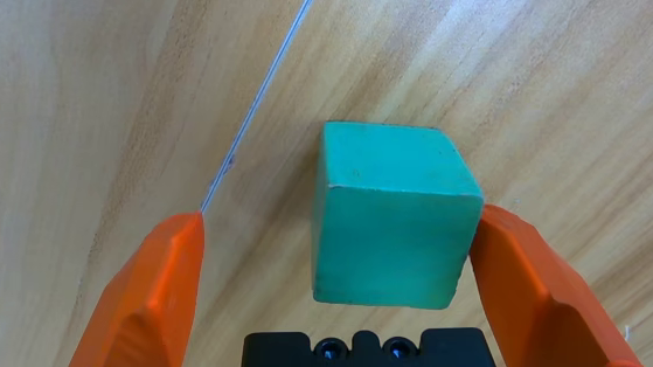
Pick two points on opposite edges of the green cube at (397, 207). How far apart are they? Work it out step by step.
Real span ~ 5.5 cm
Opposite edges: (390, 304), (404, 126)
Span in pixels = sqrt((404 - 390)**2 + (304 - 126)**2) = 179 px
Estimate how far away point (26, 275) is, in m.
0.182
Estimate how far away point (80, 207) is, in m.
0.165
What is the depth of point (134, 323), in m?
0.093
